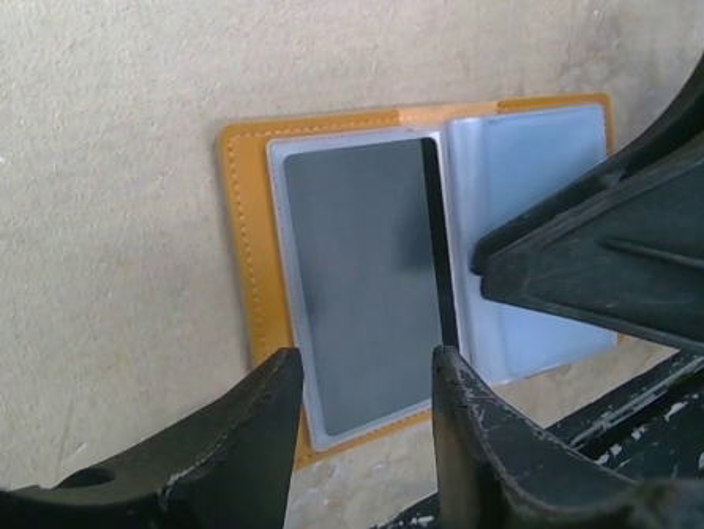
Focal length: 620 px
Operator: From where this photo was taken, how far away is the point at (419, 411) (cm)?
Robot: 20.6 cm
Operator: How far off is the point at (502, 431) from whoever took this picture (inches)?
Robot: 3.5 in
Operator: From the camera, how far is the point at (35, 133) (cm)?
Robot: 15.2 cm
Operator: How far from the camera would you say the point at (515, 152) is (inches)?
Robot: 8.1 in
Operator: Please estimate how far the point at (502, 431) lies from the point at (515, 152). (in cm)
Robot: 13.7 cm
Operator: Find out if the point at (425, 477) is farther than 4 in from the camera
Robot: Yes
